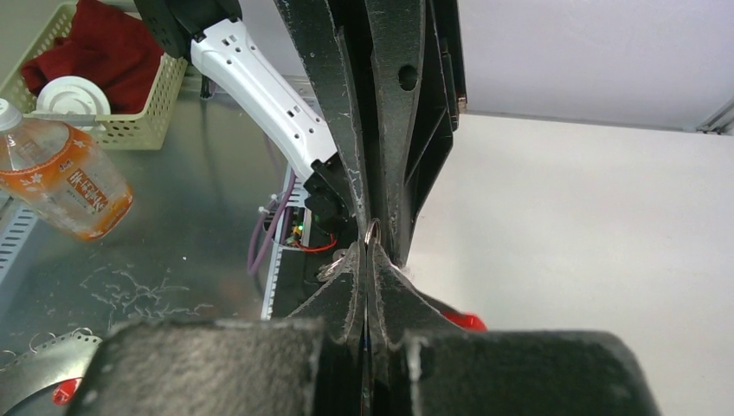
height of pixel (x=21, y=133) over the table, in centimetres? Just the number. 16.9
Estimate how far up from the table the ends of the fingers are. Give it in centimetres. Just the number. 35.0
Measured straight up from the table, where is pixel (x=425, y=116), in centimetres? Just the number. 36.4
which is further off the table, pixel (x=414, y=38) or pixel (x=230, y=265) pixel (x=414, y=38)
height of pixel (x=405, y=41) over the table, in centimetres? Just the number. 40.3
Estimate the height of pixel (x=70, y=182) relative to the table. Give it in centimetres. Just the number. 11.2
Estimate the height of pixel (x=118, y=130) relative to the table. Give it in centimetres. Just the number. 4.9
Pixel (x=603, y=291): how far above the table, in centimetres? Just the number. 0.0
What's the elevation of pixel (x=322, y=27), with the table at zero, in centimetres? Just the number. 40.2
